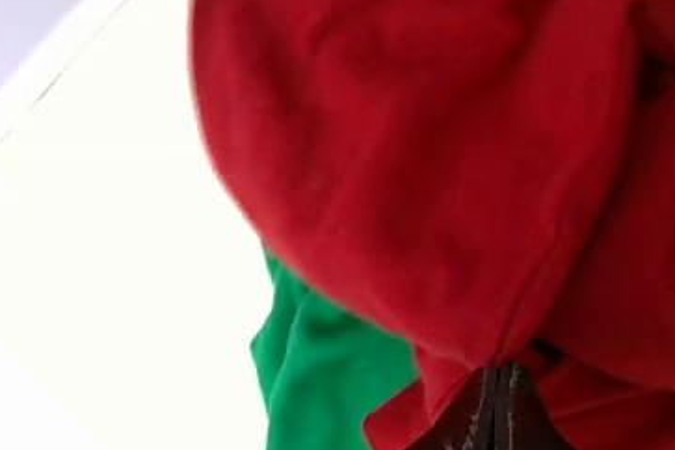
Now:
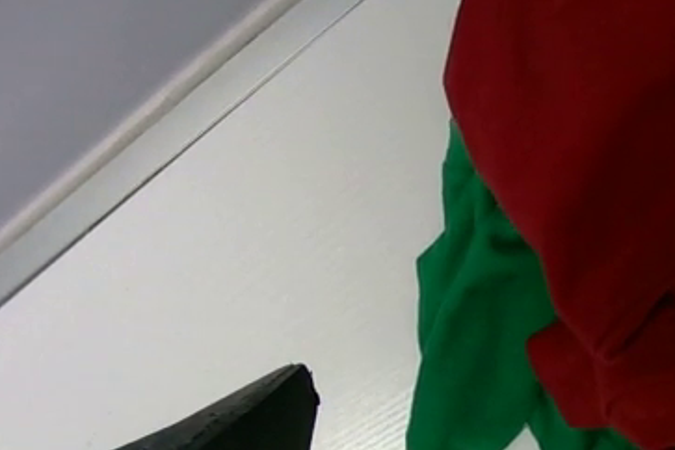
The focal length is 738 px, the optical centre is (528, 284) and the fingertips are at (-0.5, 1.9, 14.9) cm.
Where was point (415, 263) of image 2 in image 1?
[250, 349]
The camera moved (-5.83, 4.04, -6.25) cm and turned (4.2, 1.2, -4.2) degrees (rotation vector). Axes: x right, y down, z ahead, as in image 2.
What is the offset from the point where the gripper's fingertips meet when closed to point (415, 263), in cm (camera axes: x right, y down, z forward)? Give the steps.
In image 1: (250, 349)
Lens distortion: small
With the camera's turn undone = (250, 349) rotated by (-4.2, -1.2, 4.2) degrees = (224, 383)
Disparity in x = 224 - 415 = -191 px
Pixels from centre = 224 - 528 = -304 px
Depth = (focal length * move right - pixels from centre * move ahead) / disparity = (738 * (-5.83) - (-304) * (-6.25)) / (-191) = (-4302.54 - 1900) / (-191) = -6202.54 / (-191) = 32.5 cm
Right of the camera = (x - centre x) * depth / focal length = (415 - 528) * 32.5 / 738 = -5.0 cm
Down from the camera = (y - centre y) * depth / focal length = (263 - 284) * 32.5 / 738 = -0.9 cm
From the fingertips = (right, down, depth) - fingertips = (-5.0, -0.9, 32.5) - (-0.5, 1.9, 14.9) = (-4.5, -2.8, 17.6) cm
Would the fingertips close on that exact spot? no
